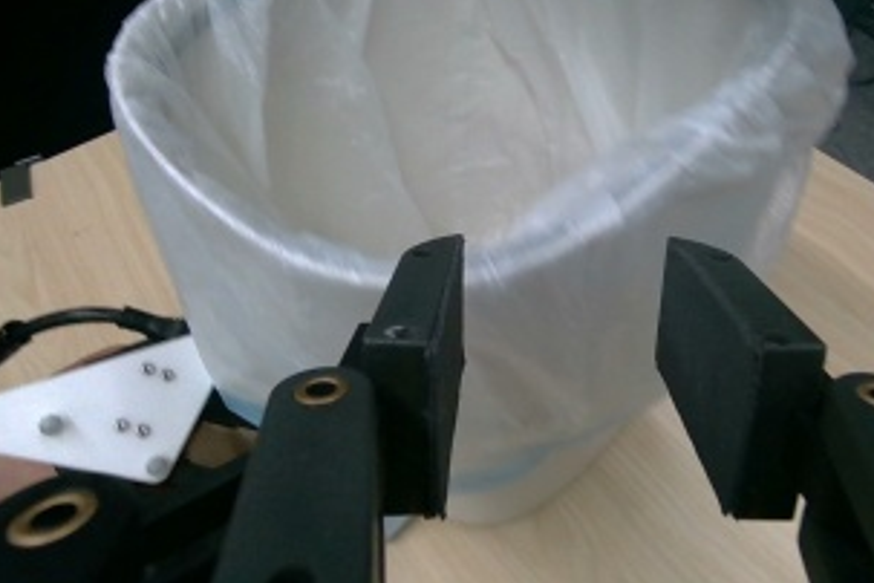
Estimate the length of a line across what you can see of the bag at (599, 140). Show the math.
Real size ≈ 21.5 cm
Edge pixels: (183, 301), (845, 46)
Apparent size = √((845 - 183)² + (301 - 46)²) = 709 px
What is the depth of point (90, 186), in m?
0.50
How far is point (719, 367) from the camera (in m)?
0.08
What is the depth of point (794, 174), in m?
0.23
